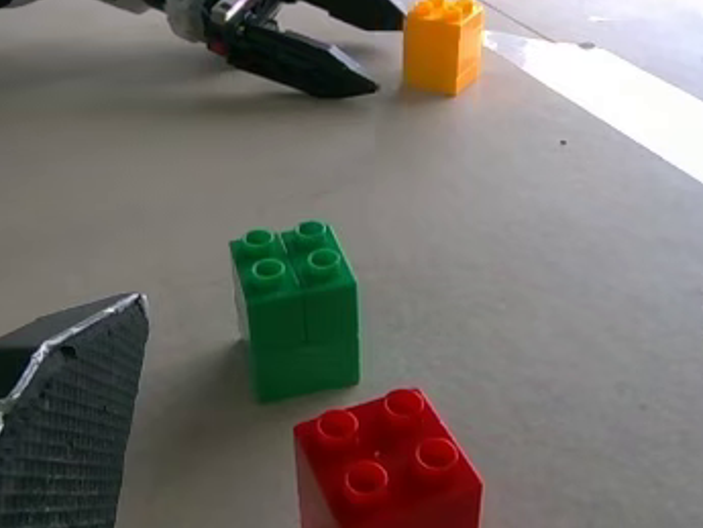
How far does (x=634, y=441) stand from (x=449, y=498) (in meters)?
0.08

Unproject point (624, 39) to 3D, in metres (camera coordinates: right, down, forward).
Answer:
(0.158, -0.130, 0.459)

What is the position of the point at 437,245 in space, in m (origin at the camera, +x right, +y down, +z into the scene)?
(0.031, -0.007, 0.296)

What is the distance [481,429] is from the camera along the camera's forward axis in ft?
0.74

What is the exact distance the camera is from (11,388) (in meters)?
0.07

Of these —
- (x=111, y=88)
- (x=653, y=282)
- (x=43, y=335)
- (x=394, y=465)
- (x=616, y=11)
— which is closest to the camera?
(x=43, y=335)

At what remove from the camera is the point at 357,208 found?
31.8 centimetres

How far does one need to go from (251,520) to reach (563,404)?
0.303 ft

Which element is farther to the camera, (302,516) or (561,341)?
(561,341)

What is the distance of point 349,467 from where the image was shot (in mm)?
163

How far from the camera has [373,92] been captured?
1.334 ft

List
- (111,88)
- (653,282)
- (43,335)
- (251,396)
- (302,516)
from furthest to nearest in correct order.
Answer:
1. (111,88)
2. (653,282)
3. (251,396)
4. (302,516)
5. (43,335)

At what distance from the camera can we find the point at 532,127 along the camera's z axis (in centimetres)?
37.2

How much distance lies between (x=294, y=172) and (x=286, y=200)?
0.02m

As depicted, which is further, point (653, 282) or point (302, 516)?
point (653, 282)

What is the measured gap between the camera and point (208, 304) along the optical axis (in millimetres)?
273

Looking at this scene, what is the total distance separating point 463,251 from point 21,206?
0.577ft

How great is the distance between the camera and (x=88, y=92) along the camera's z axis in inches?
16.14

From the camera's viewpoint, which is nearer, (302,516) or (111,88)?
(302,516)

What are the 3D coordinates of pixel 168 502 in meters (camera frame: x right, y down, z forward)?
(-0.047, 0.061, 0.209)

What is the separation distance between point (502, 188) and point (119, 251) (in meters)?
0.15

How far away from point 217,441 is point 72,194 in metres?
0.15

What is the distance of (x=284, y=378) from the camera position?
0.23 metres
